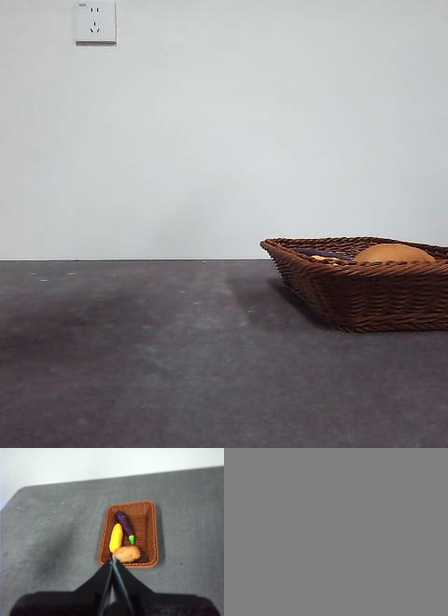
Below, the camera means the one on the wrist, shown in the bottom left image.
For a 100 millimeters opening, is the yellow corn cob seen at x=116, y=537 narrow enough? Return a boolean.
Answer: True
How far is the brown potato seen at x=126, y=554 away from the brown wicker basket seen at x=147, y=518? Answer in a sentence.
Answer: A straight line from the brown potato seen at x=126, y=554 to the brown wicker basket seen at x=147, y=518 would be 209 millimeters long.
